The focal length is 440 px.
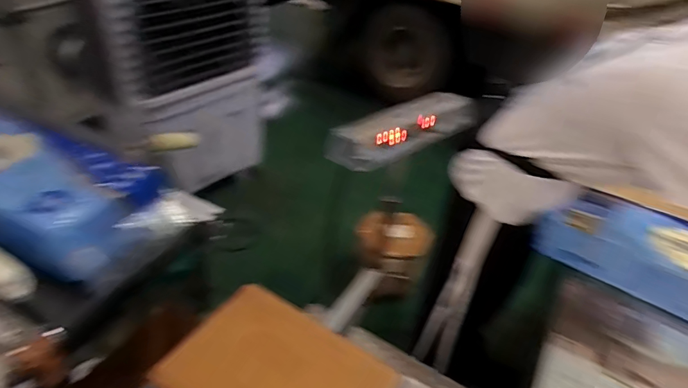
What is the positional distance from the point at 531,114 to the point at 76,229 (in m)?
0.905

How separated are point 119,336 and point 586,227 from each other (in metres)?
1.165

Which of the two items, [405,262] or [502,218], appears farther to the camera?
[405,262]

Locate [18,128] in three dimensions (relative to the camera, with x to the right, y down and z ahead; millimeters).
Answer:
(-537, -108, 718)

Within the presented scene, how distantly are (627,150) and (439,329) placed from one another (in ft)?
2.274

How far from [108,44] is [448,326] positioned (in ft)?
4.446

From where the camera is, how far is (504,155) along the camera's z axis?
1.017 meters

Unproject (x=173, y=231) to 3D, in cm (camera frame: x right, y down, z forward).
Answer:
(-28.8, 6.4, 73.7)

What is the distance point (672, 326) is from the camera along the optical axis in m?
0.898

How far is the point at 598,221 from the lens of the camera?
0.998 m

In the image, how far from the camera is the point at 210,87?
182.5 cm

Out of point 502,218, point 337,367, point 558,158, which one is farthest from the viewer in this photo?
point 502,218

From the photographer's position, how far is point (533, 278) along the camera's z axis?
4.557 ft

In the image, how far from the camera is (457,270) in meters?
1.162

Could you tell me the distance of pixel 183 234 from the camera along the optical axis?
29.69 inches

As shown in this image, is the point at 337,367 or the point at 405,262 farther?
the point at 405,262

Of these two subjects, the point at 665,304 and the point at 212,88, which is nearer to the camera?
the point at 665,304

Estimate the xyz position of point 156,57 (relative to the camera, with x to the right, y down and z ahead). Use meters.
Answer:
(-0.653, -0.475, 1.516)

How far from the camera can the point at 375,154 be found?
27.46 inches

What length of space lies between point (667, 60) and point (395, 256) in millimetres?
1110

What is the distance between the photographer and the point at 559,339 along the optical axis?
2.874 ft

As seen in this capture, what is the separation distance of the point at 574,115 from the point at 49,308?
0.993 meters

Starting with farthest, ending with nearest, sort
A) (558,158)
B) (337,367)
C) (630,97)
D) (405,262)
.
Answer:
(405,262), (558,158), (630,97), (337,367)
